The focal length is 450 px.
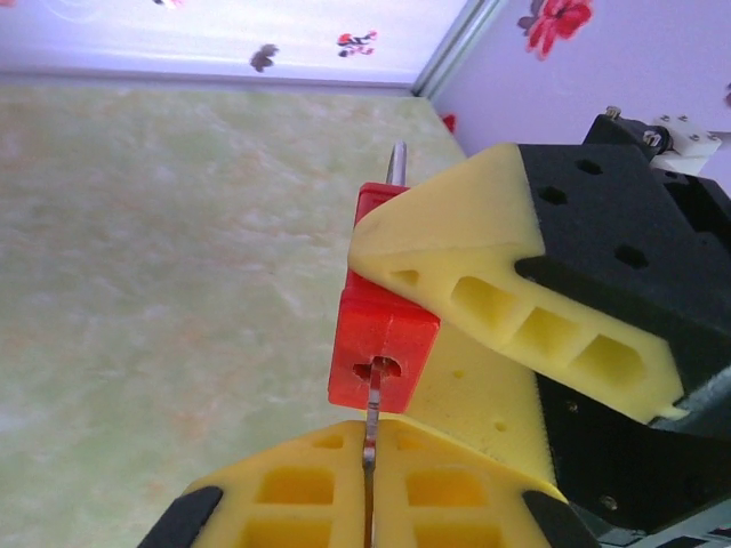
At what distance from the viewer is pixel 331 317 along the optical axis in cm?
44.8

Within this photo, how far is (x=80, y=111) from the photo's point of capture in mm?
434

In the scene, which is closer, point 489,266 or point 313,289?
point 489,266

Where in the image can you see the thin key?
(370, 425)

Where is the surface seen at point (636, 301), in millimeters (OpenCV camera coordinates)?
(41, 4, 67)

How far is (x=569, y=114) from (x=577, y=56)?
7.4 centimetres

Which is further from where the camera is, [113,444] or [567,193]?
[113,444]

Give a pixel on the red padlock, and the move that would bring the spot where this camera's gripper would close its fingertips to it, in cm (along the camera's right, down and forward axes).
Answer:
(383, 343), offset (0.3, -1.5, -0.2)

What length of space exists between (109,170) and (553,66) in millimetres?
580

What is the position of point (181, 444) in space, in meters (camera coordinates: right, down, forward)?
(-0.137, 0.127, 0.331)

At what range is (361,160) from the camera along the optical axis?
1.943 ft

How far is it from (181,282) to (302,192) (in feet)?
0.594

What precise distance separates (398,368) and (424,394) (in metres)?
0.023

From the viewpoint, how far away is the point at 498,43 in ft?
2.231

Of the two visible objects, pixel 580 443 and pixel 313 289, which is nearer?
pixel 580 443

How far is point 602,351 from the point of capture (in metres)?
0.081

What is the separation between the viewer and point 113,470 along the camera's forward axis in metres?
0.304

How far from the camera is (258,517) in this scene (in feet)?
0.190

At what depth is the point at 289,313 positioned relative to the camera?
0.429 m
